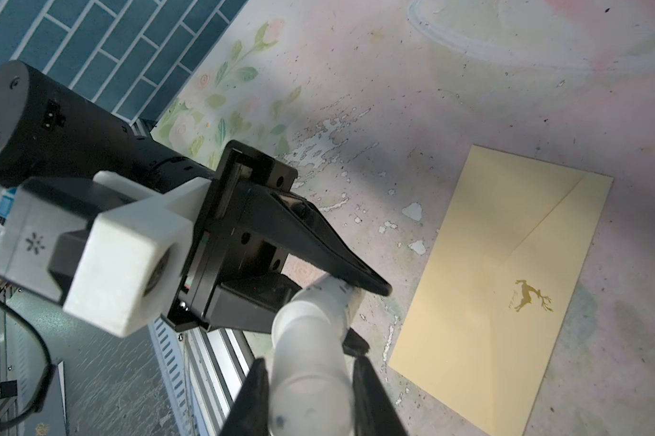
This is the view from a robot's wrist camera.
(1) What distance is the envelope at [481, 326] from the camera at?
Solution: approx. 0.284 m
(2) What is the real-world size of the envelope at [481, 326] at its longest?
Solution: approx. 0.221 m
